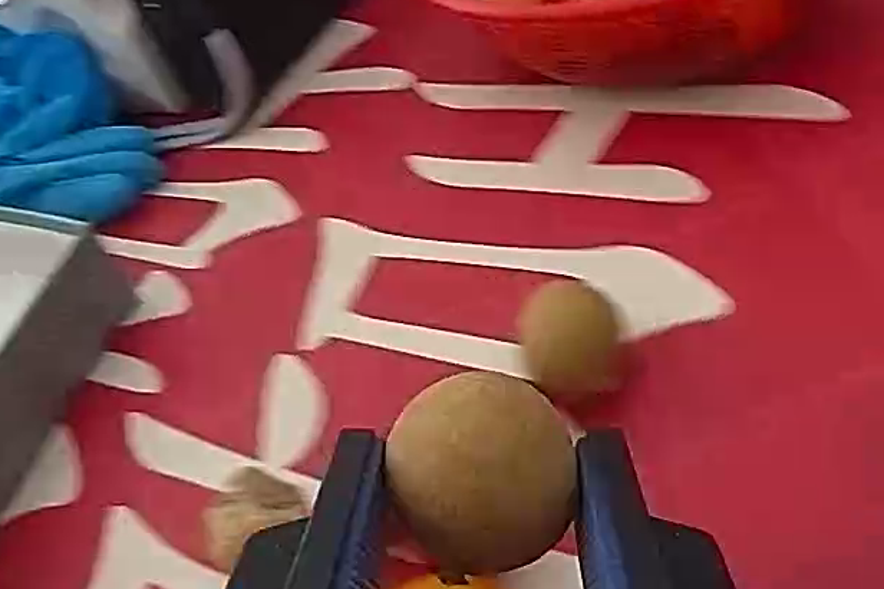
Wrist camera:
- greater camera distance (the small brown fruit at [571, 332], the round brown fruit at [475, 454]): The small brown fruit
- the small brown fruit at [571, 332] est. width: 23 mm
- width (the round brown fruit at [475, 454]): 24 mm
